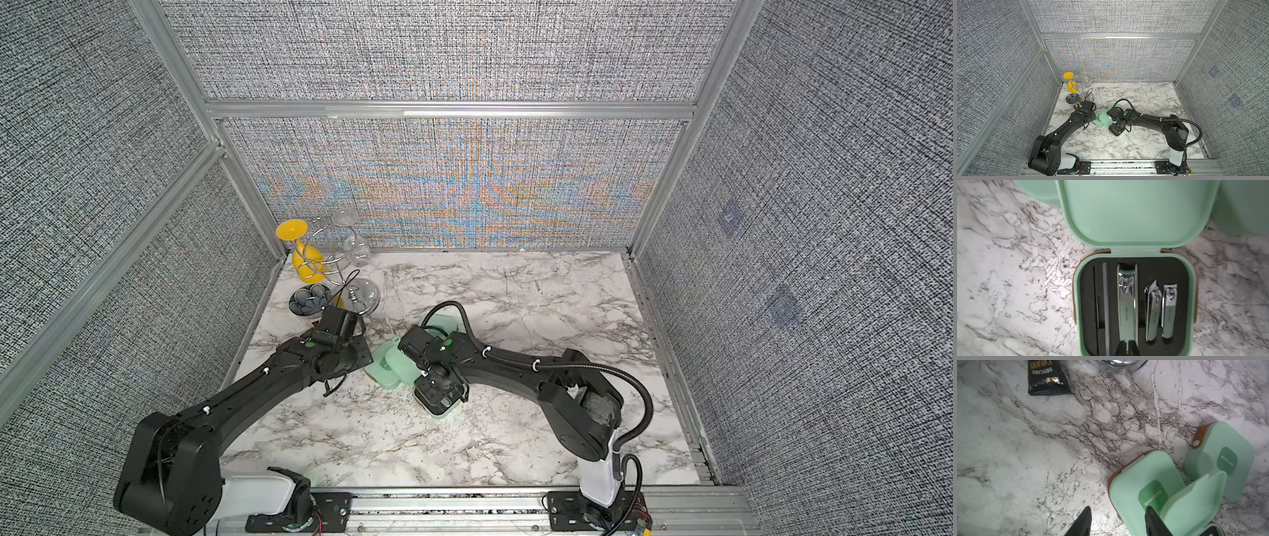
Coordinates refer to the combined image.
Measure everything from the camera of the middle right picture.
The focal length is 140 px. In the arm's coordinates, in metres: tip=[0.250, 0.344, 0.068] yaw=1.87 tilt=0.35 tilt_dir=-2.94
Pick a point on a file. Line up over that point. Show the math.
File: at (1106, 310)
Where the gripper would land: (1127, 321)
Gap right in the image ≈ -0.021 m
Gap up in the image ≈ 0.010 m
Image right, in the arm's axes = (cos(yaw), sin(yaw)) = (cos(1.87), sin(1.87)) = (-0.295, 0.956)
Image up, in the arm's axes = (-sin(yaw), cos(yaw)) = (-0.956, -0.295)
Move = gap right * image right + gap up * image up = -0.021 * (-0.295, 0.956) + 0.010 * (-0.956, -0.295) = (-0.003, -0.023) m
Target = tip + move = (0.250, 0.344) + (-0.003, -0.023) = (0.247, 0.321) m
Length of the move = sqrt((-0.003)^2 + (-0.023)^2) = 0.023 m
Lined up before moving (within 0.02 m)? 0.023 >= 0.02, so no
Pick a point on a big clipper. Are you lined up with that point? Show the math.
Big clipper: at (1126, 304)
Where the gripper would land: (1127, 321)
Gap right in the image ≈ -0.001 m
Gap up in the image ≈ 0.016 m
Image right, in the arm's axes = (cos(yaw), sin(yaw)) = (cos(1.87), sin(1.87)) = (-0.295, 0.956)
Image up, in the arm's axes = (-sin(yaw), cos(yaw)) = (-0.956, -0.295)
Move = gap right * image right + gap up * image up = -0.001 * (-0.295, 0.956) + 0.016 * (-0.956, -0.295) = (-0.015, -0.006) m
Target = tip + move = (0.250, 0.344) + (-0.015, -0.006) = (0.235, 0.338) m
Length of the move = sqrt((-0.015)^2 + (-0.006)^2) = 0.016 m
Lined up (within 0.02 m)? 0.016 < 0.02, so yes
